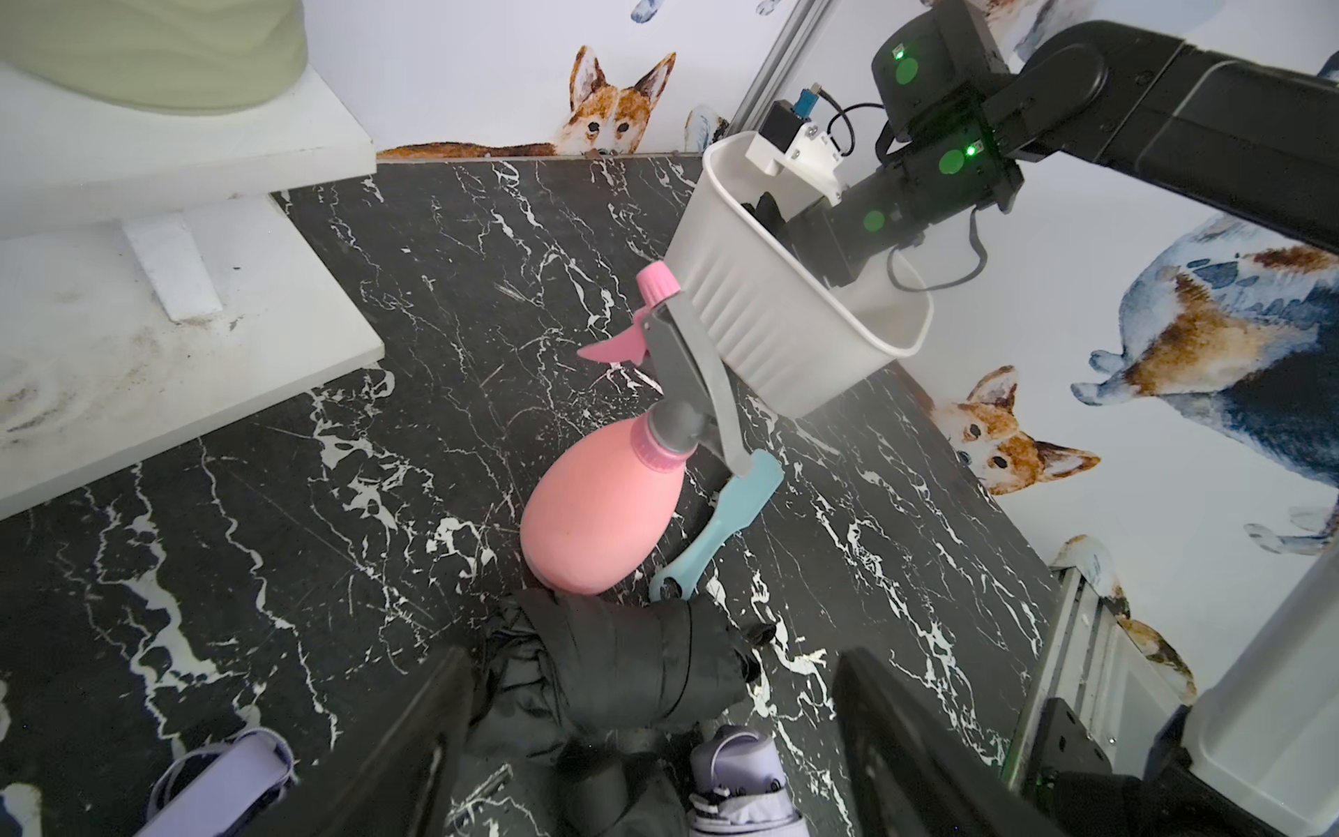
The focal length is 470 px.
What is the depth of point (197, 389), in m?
0.261
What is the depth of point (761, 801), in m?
0.246
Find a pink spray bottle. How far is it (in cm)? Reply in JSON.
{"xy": [602, 503], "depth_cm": 23.9}
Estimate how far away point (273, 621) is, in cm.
24.0
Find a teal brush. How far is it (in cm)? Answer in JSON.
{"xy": [750, 489], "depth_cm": 39.1}
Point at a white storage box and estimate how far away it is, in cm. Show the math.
Location: (802, 338)
Edge pixels: (689, 203), (872, 372)
Span in the image = sqrt((872 - 689)^2 + (372 - 203)^2) = 249 px
Actual span ≈ 20.8 cm
Depth = focal length * actual span / span in the image = 470 * 20.8 / 249 = 39.3 cm
